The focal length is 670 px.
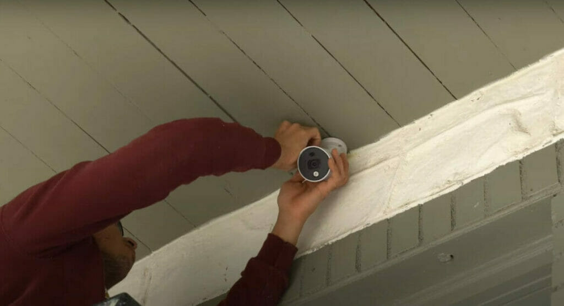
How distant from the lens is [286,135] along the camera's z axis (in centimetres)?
183

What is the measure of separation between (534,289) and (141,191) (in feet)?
2.79

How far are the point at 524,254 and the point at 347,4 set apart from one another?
693 millimetres

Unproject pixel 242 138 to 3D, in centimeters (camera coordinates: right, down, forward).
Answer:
(-9, -4, 159)

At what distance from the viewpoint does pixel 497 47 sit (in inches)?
65.0

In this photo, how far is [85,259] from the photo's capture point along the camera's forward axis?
5.45 feet

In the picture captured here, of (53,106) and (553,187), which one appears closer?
(553,187)

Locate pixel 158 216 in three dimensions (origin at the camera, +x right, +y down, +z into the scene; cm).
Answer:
(-39, 20, 214)

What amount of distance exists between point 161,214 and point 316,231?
1.75 feet

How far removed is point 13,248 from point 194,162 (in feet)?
1.45

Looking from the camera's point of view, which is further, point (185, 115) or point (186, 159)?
point (185, 115)

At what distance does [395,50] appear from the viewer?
5.48ft

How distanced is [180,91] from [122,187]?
0.48 metres

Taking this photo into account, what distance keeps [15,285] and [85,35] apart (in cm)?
64

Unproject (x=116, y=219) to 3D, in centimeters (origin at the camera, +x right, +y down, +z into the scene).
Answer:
(-36, 14, 147)

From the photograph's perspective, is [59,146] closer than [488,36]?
No

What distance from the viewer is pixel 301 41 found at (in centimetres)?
167

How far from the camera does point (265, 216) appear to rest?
2.04 m

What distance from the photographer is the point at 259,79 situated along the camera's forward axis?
5.82ft

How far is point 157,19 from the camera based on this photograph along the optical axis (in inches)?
65.6

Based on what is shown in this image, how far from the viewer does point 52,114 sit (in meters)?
1.89
